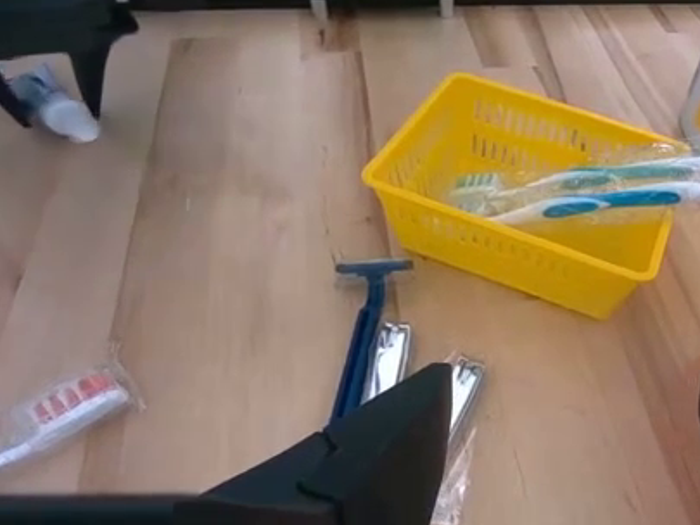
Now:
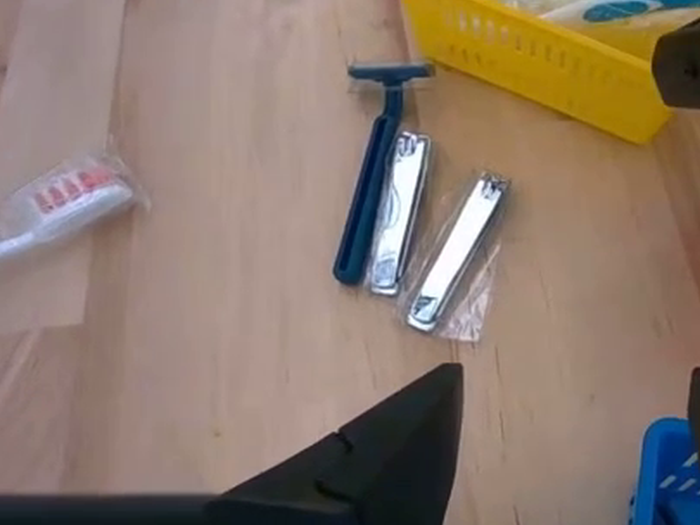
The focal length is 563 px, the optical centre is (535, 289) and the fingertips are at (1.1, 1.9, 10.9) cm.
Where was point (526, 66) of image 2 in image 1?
[495, 258]
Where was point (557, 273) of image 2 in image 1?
[530, 451]
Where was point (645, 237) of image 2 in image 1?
[611, 406]
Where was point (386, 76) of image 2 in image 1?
[369, 272]
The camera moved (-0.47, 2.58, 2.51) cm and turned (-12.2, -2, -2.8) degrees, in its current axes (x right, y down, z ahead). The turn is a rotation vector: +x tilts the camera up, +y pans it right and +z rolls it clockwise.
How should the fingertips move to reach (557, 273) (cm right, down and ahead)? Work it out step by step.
Match in image 1: (530, 451)
Lens distortion: small
Corrected for the turn = (530, 451) rotated by (12.2, 2, 2.8) degrees = (545, 327)
Disparity in y = 327 - 273 = 54 px
Pixels from centre = 327 - 289 = 38 px
Depth = (focal length * move down - pixels from centre * move ahead) / disparity = (563 * 2.58 - 38 * 2.51) / 54 = (1452.54 - 95.38) / 54 = 1357.16 / 54 = 25.1 cm
Right of the camera = (x - centre x) * depth / focal length = (557 - 535) * 25.1 / 563 = 1.0 cm
Down from the camera = (y - centre y) * depth / focal length = (273 - 289) * 25.1 / 563 = -0.7 cm
From the fingertips = (right, down, depth) - fingertips = (1.0, -0.7, 25.1) - (1.1, 1.9, 10.9) = (-0.1, -2.6, 14.2) cm
Between the fingers? no
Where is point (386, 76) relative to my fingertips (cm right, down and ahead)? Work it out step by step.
Match in image 1: (369, 272)
Lens distortion: small
Corrected for the turn = (369, 272) rotated by (12.2, 2, 2.8) degrees = (389, 142)
Disparity in y = 142 - 76 = 66 px
Pixels from centre = 142 - 289 = -147 px
Depth = (focal length * move down - pixels from centre * move ahead) / disparity = (563 * 2.58 - (-147) * 2.51) / 66 = (1452.54 - (-368.97)) / 66 = 1821.51 / 66 = 27.6 cm
Right of the camera = (x - centre x) * depth / focal length = (386 - 535) * 27.6 / 563 = -7.3 cm
Down from the camera = (y - centre y) * depth / focal length = (76 - 289) * 27.6 / 563 = -10.4 cm
From the fingertips = (right, down, depth) - fingertips = (-7.3, -10.4, 27.6) - (1.1, 1.9, 10.9) = (-8.4, -12.3, 16.7) cm
Between the fingers? no
